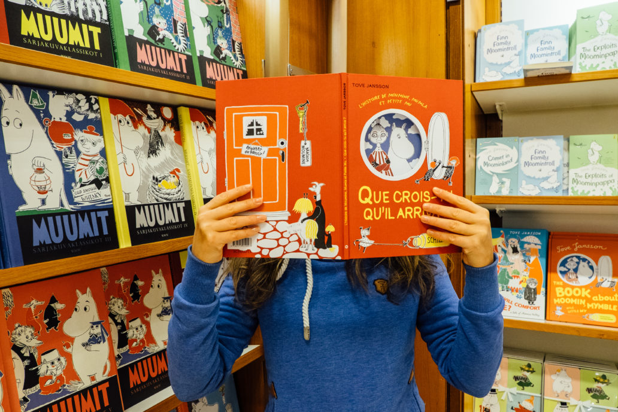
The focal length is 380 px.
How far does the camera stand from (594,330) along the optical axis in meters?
1.23

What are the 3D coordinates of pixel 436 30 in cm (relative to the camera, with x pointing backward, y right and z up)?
(-137, 45, 63)

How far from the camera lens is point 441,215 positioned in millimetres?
679

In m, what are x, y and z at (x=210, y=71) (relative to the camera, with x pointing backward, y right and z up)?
(-1.14, -0.29, 0.40)

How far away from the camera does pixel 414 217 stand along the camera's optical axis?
0.69 meters

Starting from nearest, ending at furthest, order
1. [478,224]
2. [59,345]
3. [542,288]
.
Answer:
1. [478,224]
2. [59,345]
3. [542,288]

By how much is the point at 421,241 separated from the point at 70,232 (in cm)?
70

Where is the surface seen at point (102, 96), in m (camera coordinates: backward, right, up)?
(-0.91, -0.49, 0.26)

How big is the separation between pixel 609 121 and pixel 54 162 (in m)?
1.80

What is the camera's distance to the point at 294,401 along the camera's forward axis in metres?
0.82

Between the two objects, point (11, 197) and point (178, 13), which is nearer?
point (11, 197)

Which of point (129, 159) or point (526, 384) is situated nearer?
point (129, 159)

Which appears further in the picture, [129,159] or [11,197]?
[129,159]

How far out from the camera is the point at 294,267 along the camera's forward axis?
88cm

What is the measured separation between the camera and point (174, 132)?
3.51 feet

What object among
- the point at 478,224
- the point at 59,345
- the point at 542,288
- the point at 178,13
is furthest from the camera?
the point at 542,288

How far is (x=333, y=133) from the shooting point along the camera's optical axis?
673mm

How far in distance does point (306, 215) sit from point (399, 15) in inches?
43.0

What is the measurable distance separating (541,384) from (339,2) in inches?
64.9

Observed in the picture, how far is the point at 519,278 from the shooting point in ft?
4.50

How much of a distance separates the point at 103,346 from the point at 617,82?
1628 mm

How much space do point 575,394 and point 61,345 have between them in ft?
5.16

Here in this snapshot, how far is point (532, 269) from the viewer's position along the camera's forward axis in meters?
1.36
